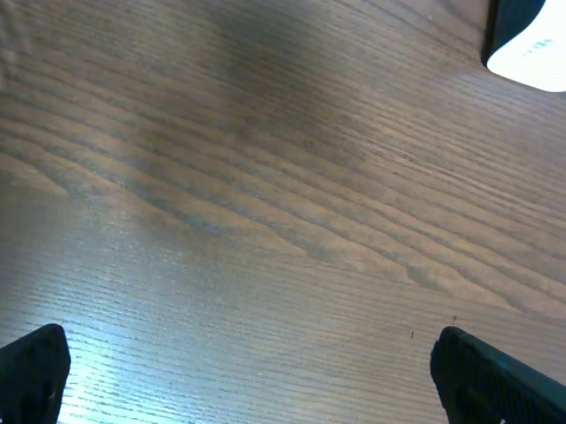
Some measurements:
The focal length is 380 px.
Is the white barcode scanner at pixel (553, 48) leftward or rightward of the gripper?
Right.
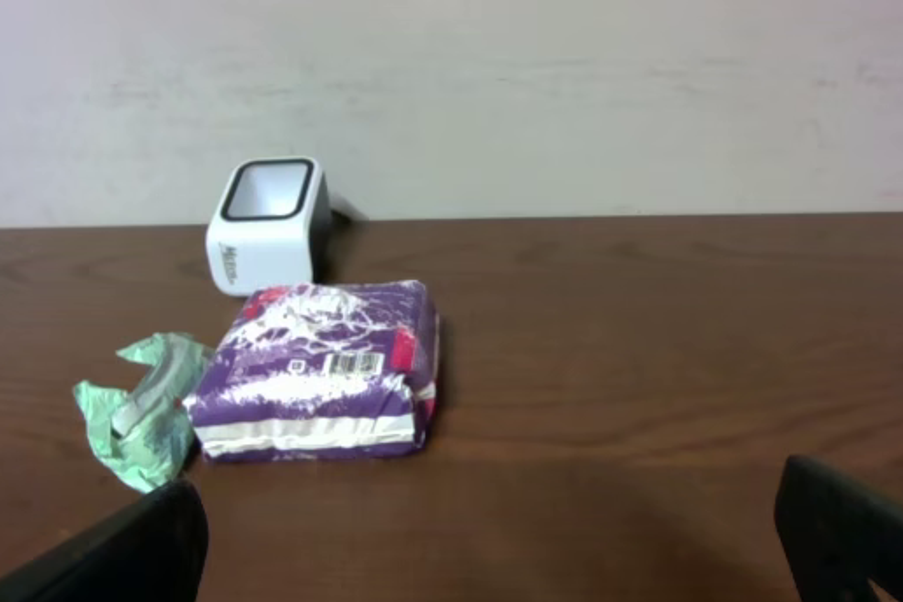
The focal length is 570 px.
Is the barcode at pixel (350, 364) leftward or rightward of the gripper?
Left.
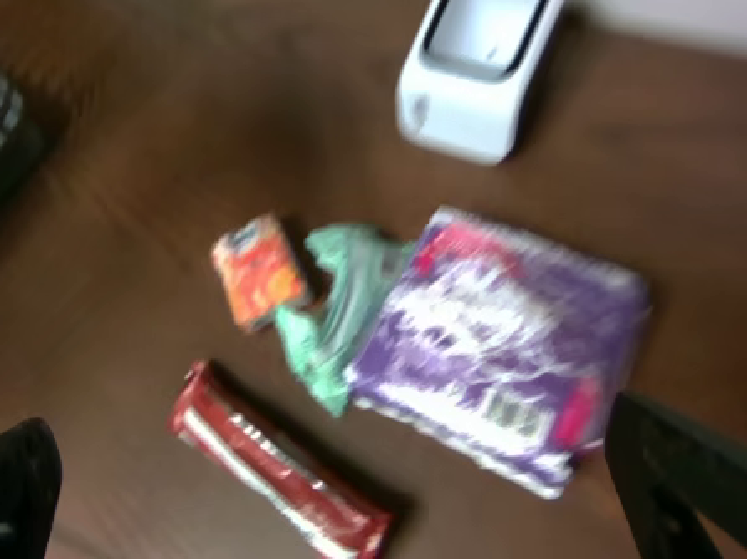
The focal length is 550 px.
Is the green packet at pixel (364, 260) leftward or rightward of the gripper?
Right.
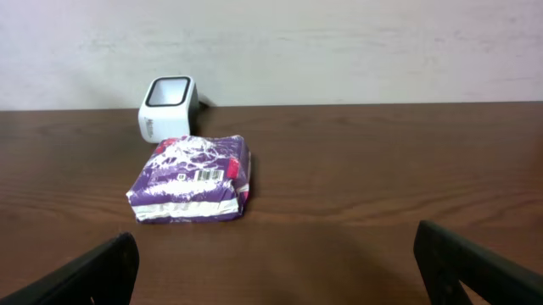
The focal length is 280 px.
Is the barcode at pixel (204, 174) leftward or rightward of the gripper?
Left.
